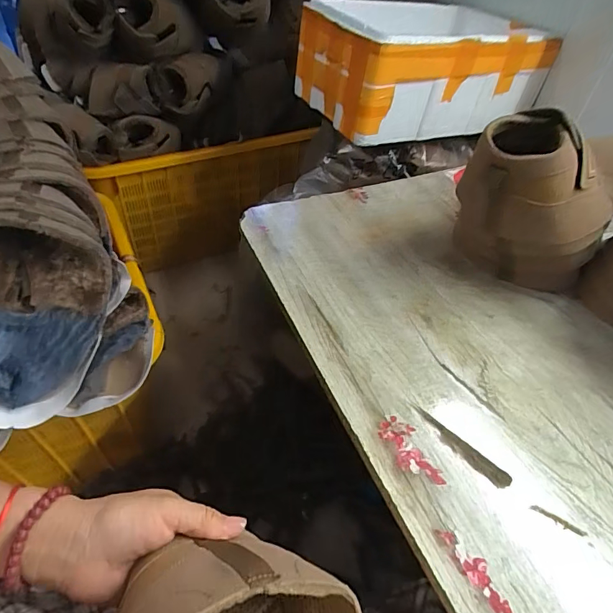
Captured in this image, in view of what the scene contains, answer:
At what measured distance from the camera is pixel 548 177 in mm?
421

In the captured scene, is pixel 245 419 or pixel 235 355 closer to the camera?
pixel 245 419

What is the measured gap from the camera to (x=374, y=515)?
0.860m

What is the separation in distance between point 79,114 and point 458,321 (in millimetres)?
945

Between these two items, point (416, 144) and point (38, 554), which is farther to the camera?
point (416, 144)

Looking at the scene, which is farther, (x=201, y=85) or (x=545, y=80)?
(x=201, y=85)

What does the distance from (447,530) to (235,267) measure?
3.664 feet

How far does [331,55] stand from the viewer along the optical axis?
0.741 meters

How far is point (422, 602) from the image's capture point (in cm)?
38.9

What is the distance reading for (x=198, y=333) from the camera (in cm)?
116.0

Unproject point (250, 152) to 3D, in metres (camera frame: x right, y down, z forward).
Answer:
(-0.158, -0.437, 1.184)

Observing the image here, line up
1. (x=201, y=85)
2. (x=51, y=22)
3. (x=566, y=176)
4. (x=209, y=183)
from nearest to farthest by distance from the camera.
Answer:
(x=566, y=176), (x=51, y=22), (x=201, y=85), (x=209, y=183)

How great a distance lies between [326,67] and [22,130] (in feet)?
1.702

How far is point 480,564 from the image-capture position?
0.339m

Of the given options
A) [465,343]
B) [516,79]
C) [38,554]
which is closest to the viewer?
[38,554]

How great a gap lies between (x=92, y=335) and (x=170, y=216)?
2.582ft

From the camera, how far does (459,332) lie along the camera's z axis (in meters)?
0.508

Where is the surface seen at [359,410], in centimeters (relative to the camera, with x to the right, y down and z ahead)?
(5.2, 10.3, 42.1)

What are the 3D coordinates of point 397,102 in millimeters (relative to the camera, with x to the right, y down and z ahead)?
(150, -336, 696)

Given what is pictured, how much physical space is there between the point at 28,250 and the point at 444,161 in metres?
0.729

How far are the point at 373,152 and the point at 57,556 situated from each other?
2.574 ft

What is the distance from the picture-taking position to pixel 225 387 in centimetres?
107.1

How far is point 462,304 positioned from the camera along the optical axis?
0.541 meters
